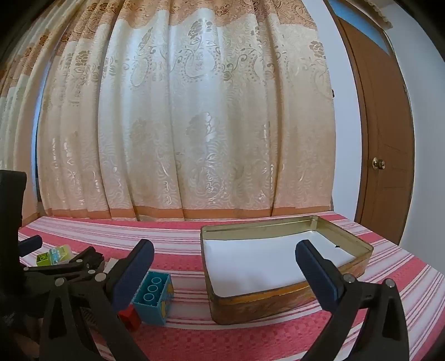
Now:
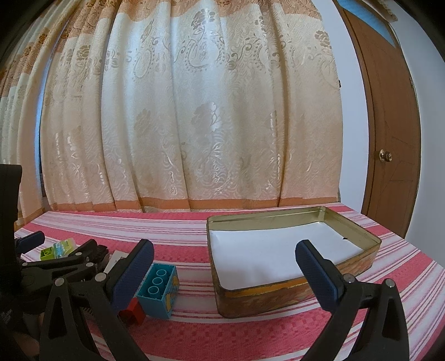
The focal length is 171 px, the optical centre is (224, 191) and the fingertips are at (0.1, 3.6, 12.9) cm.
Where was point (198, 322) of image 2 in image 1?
[193, 328]
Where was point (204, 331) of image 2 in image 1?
[198, 337]
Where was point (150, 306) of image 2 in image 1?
[146, 312]
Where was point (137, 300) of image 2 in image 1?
[133, 307]
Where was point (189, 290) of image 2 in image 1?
[183, 298]
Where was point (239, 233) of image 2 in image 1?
[232, 242]
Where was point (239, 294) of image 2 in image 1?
[232, 301]
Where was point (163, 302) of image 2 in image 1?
[158, 309]
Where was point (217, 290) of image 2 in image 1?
[211, 297]
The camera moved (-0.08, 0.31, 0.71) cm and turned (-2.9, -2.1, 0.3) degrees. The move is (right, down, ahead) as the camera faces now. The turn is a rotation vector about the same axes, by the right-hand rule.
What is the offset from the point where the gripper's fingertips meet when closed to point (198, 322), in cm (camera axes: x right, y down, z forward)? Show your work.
Match in image 1: (193, 328)
Lens distortion: too large to triangulate
Depth by eye ≈ 15.5 cm
Right of the camera ≈ -3.0 cm
Down from the camera ≈ 15.3 cm
Offset = (right, down, depth) - fingertips = (-3.0, 15.3, 15.5) - (0.1, 3.6, 12.9) = (-3.1, 11.7, 2.6) cm
If I closed now, would that point be between the fingertips? no
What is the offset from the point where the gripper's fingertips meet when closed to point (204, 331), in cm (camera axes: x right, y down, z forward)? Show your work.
Match in image 1: (198, 337)
Lens distortion: too large to triangulate
Depth by eye ≈ 14.1 cm
Right of the camera ≈ -2.2 cm
Down from the camera ≈ 15.6 cm
Offset = (right, down, depth) - fingertips = (-2.2, 15.6, 14.1) - (0.1, 3.6, 12.9) = (-2.3, 12.0, 1.2) cm
If I closed now, would that point be between the fingertips? no
